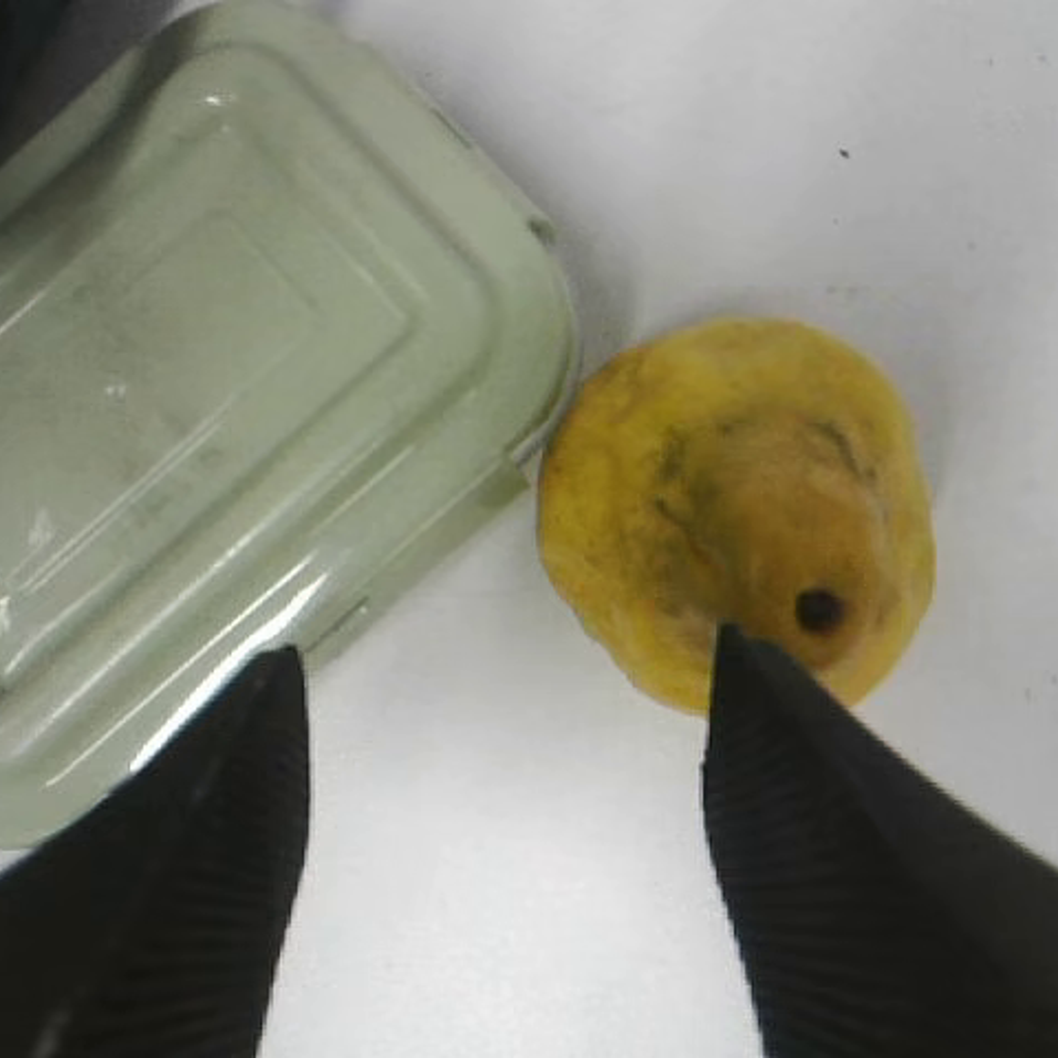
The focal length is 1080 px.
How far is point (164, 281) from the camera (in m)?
0.184
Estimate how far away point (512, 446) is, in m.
0.176
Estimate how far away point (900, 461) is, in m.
0.184
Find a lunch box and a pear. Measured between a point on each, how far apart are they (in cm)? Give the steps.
Lunch box: at (164, 422), depth ~ 18.0 cm
Pear: at (735, 497), depth ~ 15.4 cm
Offset in the image plane ~ 9.1 cm
Depth offset = 18.0 - 15.4 = 2.6 cm
Total distance = sqrt(offset in the image plane**2 + depth offset**2) = sqrt(9.1**2 + 2.6**2) = 9.5 cm
